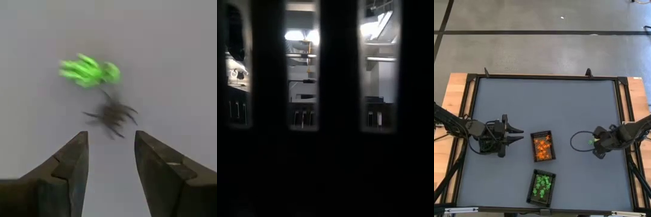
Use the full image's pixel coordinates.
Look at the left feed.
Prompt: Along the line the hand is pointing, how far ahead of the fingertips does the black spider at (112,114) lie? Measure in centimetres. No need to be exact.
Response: 4 centimetres

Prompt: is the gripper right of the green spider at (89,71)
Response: Yes

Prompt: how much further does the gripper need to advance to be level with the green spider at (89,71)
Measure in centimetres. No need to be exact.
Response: 3 centimetres

